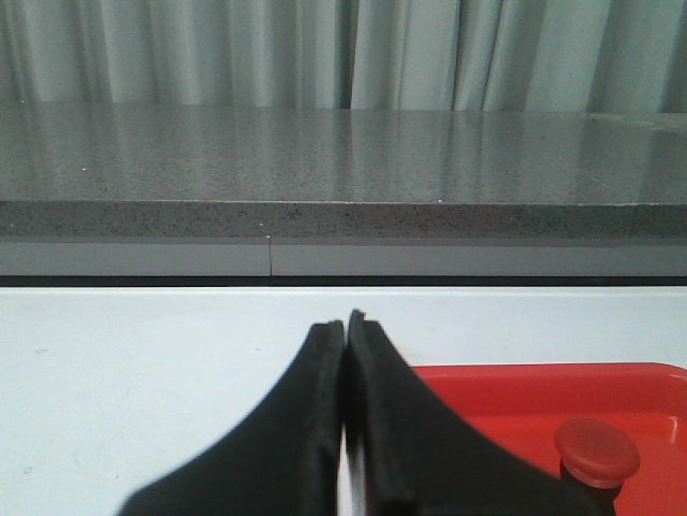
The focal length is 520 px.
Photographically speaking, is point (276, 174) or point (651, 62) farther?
point (651, 62)

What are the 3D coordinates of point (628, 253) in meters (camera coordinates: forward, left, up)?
(0.573, -0.307, -0.021)

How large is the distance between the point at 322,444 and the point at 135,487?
30.6 centimetres

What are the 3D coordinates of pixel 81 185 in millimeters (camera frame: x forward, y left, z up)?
(569, 283, 52)

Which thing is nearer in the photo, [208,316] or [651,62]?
[208,316]

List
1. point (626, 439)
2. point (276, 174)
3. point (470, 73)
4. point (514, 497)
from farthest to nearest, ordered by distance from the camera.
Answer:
point (470, 73)
point (276, 174)
point (626, 439)
point (514, 497)

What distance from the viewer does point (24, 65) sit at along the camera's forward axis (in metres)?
1.073

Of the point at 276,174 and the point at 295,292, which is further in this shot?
the point at 276,174

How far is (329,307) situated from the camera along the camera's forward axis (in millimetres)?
527

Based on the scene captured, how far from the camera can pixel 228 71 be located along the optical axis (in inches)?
43.95

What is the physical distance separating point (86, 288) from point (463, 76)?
2.778ft

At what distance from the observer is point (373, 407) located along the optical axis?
82mm

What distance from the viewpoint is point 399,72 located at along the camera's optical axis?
1.109 meters

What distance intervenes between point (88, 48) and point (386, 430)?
121.2cm

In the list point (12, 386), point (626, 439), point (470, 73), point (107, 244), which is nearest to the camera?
point (626, 439)

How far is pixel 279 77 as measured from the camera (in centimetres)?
110.3

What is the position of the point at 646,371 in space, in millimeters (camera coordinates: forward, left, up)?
(391, -222, -101)

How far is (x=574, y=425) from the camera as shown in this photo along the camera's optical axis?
0.273m

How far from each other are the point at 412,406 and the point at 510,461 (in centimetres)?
1.8

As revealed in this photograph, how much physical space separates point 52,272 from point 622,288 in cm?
60.9

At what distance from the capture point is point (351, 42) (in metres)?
1.084

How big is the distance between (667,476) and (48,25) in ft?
3.940

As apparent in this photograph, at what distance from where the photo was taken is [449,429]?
75 mm
